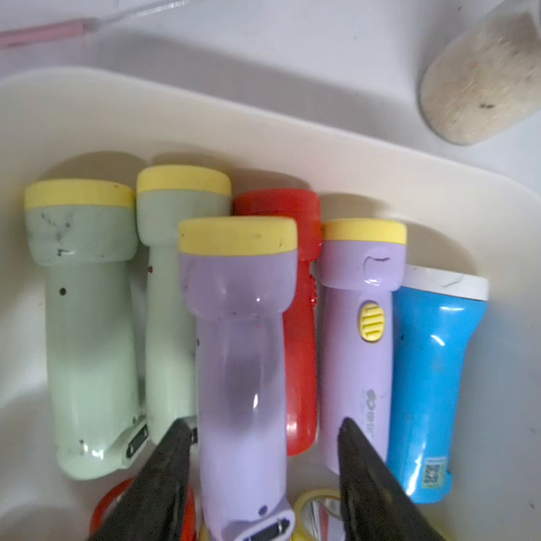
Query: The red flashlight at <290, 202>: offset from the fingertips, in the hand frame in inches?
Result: 1 inch to the right, 2 inches up and 3 inches forward
